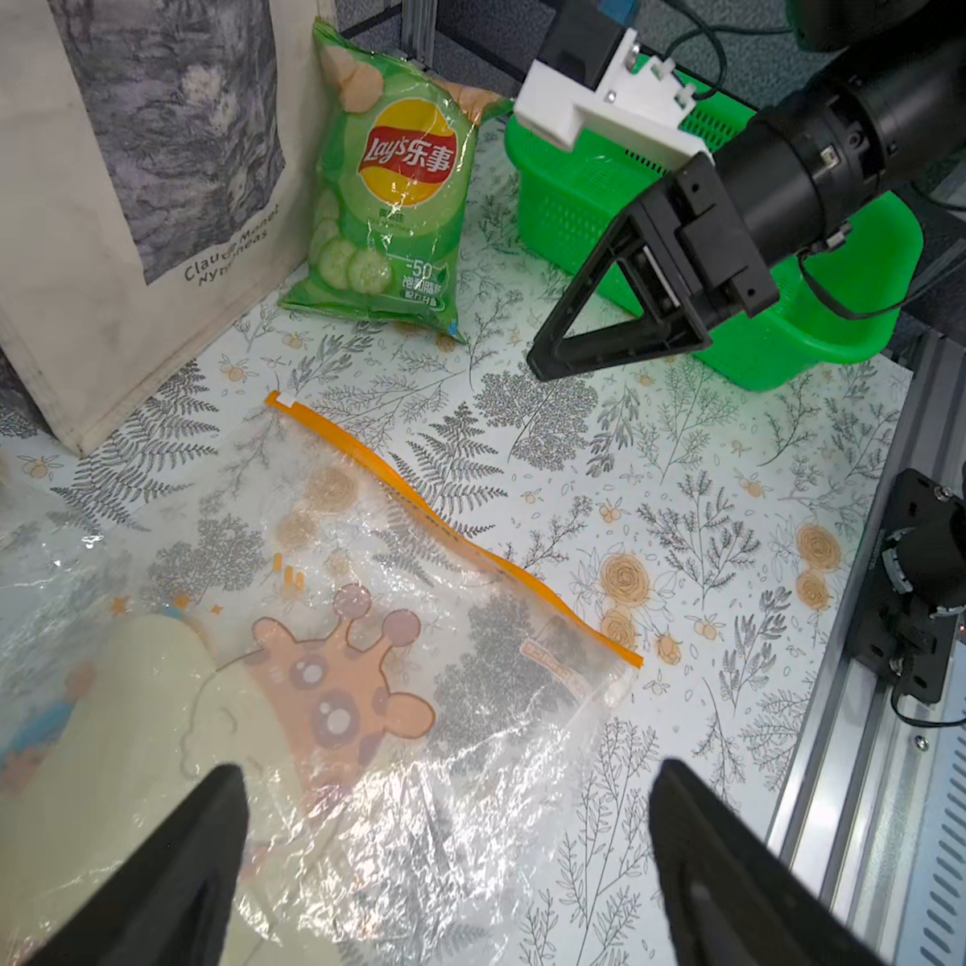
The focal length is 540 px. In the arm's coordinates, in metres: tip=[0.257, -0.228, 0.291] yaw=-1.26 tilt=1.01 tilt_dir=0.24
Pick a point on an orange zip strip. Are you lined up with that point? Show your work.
Orange zip strip: at (311, 420)
Going straight down, the gripper lands at: (386, 812)
Offset right in the image: about -0.075 m
Offset up in the image: about 0.261 m
Image right, in the arm's axes = (cos(yaw), sin(yaw)) = (cos(-1.26), sin(-1.26)) = (0.306, -0.952)
Image up, in the arm's axes = (-sin(yaw), cos(yaw)) = (0.952, 0.306)
Move = offset right * image right + offset up * image up = -0.075 * (0.306, -0.952) + 0.261 * (0.952, 0.306) = (0.226, 0.151) m
Target = tip + move = (0.257, -0.228) + (0.226, 0.151) = (0.483, -0.077) m
Length of the move = sqrt(0.226^2 + 0.151^2) = 0.272 m
Lined up (within 0.02 m)? 0.272 >= 0.02, so no
